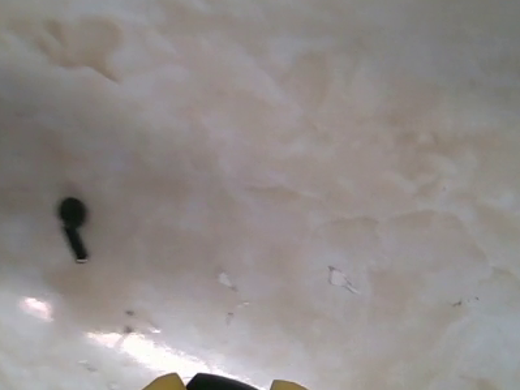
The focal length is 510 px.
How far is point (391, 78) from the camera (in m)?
0.216
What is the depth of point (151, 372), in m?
0.253
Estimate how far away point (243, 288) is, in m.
0.239
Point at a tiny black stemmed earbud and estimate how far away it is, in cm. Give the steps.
Location: (73, 213)
Edges: (67, 197), (88, 259)
Size in pixels = √((88 - 67)² + (259 - 197)²) = 65 px
Actual size ≈ 3.2 cm
Depth = focal length · actual size / size in pixels = 510 · 3.2 / 65 = 25.1 cm
